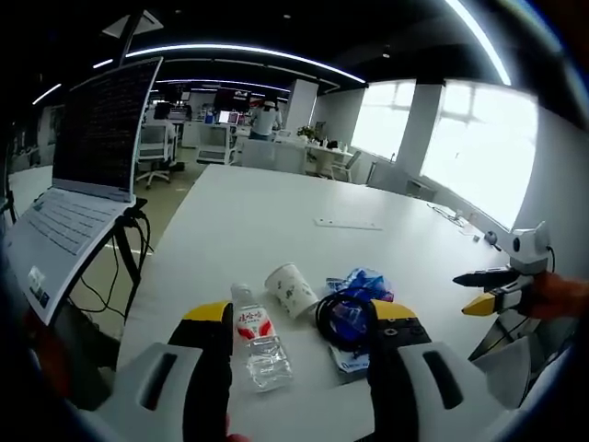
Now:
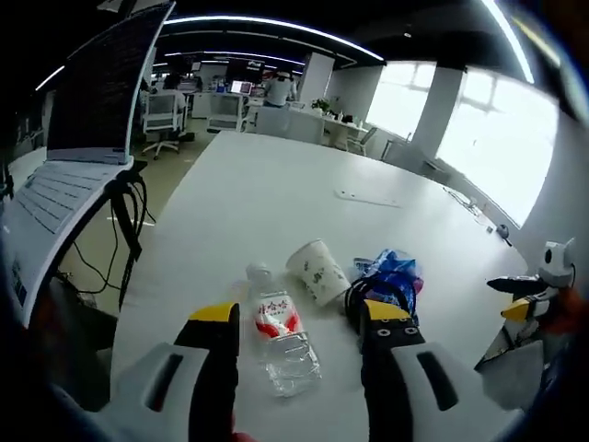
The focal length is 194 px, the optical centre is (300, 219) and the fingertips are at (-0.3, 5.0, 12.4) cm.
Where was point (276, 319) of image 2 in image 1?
[252, 325]
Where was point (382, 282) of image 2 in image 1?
[351, 297]
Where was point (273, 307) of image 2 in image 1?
[251, 316]
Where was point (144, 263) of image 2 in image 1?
[145, 285]
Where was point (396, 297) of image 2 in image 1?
[362, 310]
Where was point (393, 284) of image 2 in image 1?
[361, 298]
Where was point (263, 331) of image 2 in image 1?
[243, 335]
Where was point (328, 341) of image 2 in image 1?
[300, 347]
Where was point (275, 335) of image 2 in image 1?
[252, 337]
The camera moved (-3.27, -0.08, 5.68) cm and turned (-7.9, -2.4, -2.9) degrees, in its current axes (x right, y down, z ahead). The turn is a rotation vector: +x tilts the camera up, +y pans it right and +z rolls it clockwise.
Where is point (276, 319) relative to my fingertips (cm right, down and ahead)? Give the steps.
Match in image 1: (252, 325)
Lens distortion: too large to triangulate
Depth by eye ≈ 18.0 cm
Right of the camera ≈ -2.4 cm
Down from the camera ≈ 10.3 cm
From the fingertips = (right, down, depth) - fingertips = (-2.4, 10.3, 18.0) - (-0.3, 5.0, 12.4) = (-2.1, 5.3, 5.6) cm
Is that point where the fingertips would close? no
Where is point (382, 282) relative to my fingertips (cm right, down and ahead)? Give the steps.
Match in image 1: (351, 297)
Lens distortion: too large to triangulate
Depth by eye ≈ 26.6 cm
Right of the camera ≈ 12.5 cm
Down from the camera ≈ 9.6 cm
From the fingertips = (right, down, depth) - fingertips = (12.5, 9.6, 26.6) - (-0.3, 5.0, 12.4) = (12.8, 4.6, 14.2) cm
Is that point where the fingertips would close? no
